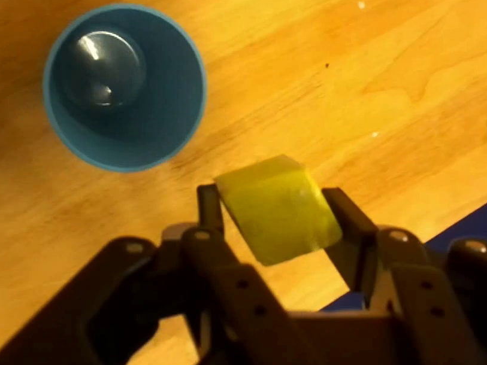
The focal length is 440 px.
With +z pointing forward from the camera, does the yellow block near (283, 212) have the greater z coordinate compared with the cup?
1: no 2: yes

1

A box must be placed so both the yellow block near (283, 212) and the cup are to its right in the image. Which one should it sit just beside, the yellow block near (283, 212) or the cup?
1: the cup 2: the yellow block

1

If a robot cleared objects in order of distance from the camera, nearest first, would the cup be cleared before the yellow block near (283, 212)?
1: yes 2: no

2

Select true or false: the cup is to the left of the yellow block near (283, 212).
1: false 2: true

2

